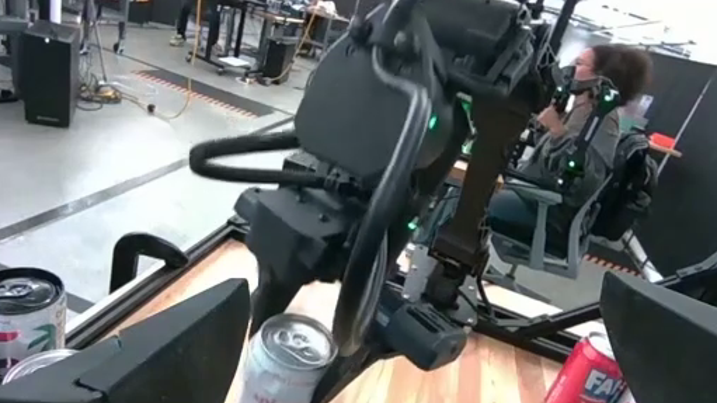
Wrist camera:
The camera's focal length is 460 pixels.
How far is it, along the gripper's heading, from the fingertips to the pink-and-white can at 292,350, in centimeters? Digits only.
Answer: 15.9
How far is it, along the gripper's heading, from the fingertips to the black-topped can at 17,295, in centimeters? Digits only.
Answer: 18.7
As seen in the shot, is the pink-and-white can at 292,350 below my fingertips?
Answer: yes
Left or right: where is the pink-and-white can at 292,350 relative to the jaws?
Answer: left
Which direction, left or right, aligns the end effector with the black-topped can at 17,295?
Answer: left
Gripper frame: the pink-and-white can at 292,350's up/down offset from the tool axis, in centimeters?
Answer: 13.0 down
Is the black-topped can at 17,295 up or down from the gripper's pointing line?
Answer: down
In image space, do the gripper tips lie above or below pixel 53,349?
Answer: above
